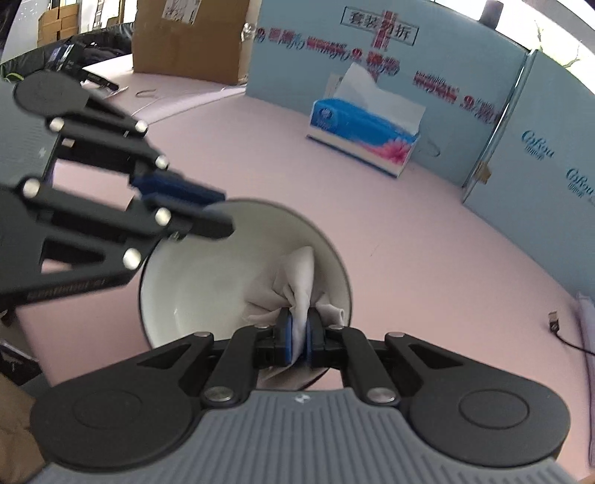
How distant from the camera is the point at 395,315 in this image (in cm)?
21.2

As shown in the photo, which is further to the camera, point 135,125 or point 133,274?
point 135,125

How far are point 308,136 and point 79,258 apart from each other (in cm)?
39.4

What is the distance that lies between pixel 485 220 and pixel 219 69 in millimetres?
648

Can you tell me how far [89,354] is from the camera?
13.5 cm

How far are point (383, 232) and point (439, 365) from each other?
22.6cm

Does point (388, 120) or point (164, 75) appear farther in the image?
point (164, 75)

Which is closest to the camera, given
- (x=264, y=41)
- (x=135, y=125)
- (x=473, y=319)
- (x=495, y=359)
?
(x=135, y=125)

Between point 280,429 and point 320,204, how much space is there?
10.42 inches

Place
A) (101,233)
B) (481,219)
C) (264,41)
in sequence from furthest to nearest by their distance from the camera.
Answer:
(264,41) > (481,219) > (101,233)

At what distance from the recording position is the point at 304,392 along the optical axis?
0.056 metres

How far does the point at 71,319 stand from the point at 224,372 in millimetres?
170

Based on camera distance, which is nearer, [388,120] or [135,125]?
[135,125]

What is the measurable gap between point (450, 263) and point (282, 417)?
28.2 centimetres

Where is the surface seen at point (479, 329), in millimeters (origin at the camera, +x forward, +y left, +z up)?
(217, -173, -79)

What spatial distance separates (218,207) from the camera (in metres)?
0.147

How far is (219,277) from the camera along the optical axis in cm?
15.0

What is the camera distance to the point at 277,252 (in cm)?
15.5

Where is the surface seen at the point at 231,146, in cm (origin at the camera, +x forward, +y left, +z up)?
(35.0, 9.3, 13.6)

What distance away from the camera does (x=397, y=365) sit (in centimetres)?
7.6

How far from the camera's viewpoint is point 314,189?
1.026 ft

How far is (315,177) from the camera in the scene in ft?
1.084

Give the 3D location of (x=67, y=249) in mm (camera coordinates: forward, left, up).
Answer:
(73, 83, -1)
